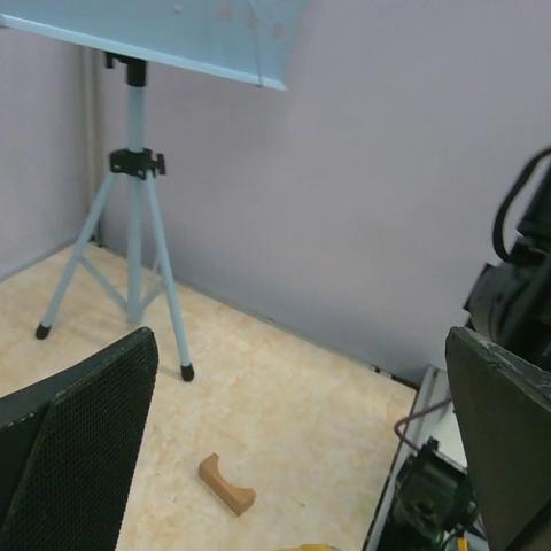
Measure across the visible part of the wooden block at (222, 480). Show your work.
Actual span ≈ 7.9 cm
Edges: (203, 461), (249, 507)
Span in the image = √((249 − 203)² + (507 − 461)²) = 65 px
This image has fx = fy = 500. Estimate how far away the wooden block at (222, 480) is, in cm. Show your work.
Depth = focal length × actual span ÷ span in the image = 500 × 7.9 ÷ 65 = 60.8 cm
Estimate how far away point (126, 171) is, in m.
0.63
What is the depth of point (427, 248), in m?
0.78
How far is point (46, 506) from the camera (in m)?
0.08
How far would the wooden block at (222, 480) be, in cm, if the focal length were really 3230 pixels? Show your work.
Depth = focal length × actual span ÷ span in the image = 3230 × 7.9 ÷ 65 = 392.6 cm
